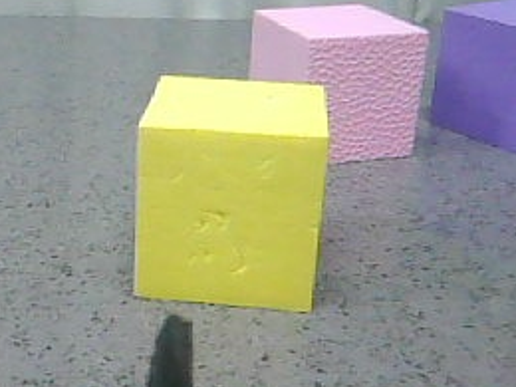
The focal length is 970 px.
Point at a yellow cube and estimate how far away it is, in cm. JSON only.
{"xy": [233, 149], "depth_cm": 30.3}
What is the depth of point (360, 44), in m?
0.432
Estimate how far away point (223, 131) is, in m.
0.301
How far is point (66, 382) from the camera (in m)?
0.282
